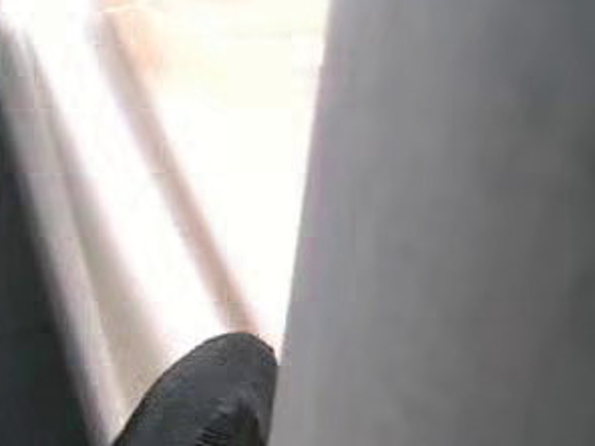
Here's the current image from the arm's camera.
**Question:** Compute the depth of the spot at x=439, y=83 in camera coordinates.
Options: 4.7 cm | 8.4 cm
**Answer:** 4.7 cm

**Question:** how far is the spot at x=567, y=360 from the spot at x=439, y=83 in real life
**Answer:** 1.8 cm

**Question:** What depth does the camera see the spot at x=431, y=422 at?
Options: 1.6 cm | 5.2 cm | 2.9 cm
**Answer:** 5.2 cm

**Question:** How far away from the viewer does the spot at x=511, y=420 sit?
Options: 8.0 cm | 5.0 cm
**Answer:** 5.0 cm

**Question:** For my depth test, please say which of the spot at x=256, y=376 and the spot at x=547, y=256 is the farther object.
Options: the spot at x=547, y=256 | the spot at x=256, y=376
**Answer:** the spot at x=256, y=376

